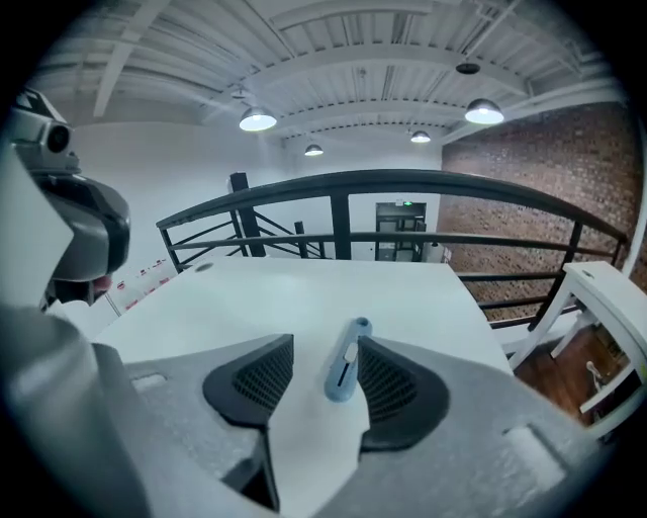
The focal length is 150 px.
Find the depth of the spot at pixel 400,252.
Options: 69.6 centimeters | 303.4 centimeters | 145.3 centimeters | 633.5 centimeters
633.5 centimeters
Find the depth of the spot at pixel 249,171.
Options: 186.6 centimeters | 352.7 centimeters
352.7 centimeters
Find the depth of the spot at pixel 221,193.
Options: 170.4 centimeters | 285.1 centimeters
285.1 centimeters
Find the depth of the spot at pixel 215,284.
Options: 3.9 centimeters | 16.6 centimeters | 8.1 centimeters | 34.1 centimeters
34.1 centimeters
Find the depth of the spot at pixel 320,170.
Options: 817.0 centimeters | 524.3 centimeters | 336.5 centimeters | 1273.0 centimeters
524.3 centimeters
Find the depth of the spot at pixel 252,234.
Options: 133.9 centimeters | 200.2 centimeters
200.2 centimeters
